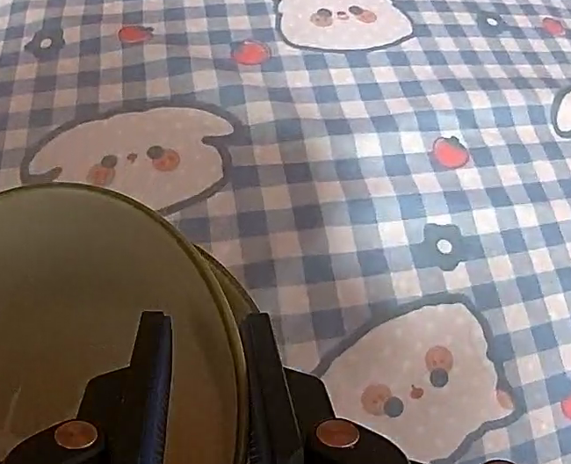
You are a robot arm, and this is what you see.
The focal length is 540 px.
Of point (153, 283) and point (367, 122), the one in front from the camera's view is point (153, 283).
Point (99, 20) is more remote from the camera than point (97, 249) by 8.5 inches.
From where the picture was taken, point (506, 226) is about 11.7 inches away.
